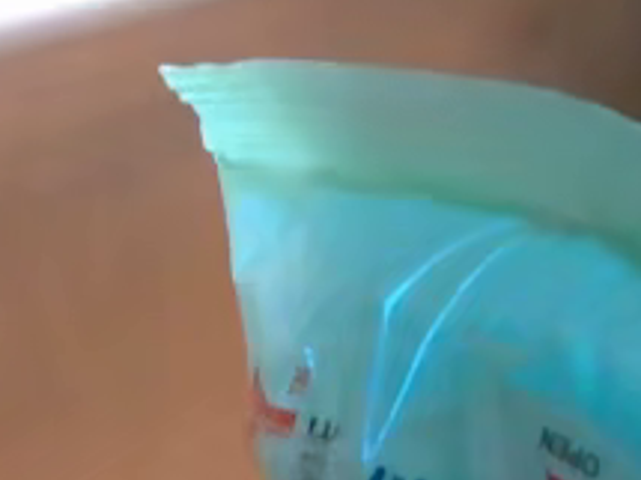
How far does the surface at column 186, row 299 lie from the point of view of this shot (centimetres)? A rough figure will do.

54cm.

How far is the surface at column 186, row 299 from the surface at column 630, row 111 (centimetres)? A rough figure will do.

25cm.

If I'm looking through this camera, how far away is the surface at column 272, row 52 (centimetres)? A rough figure will do.

56cm.

What distance separates the surface at column 630, row 111 from the camera (centimetres)? A rough figure will do.

47cm.

Range to the surface at column 120, row 335 (centimetres)? A rough figure will do.

54cm.

Is the surface at column 618, row 37 at a shallower depth than the surface at column 13, row 99?

Yes.

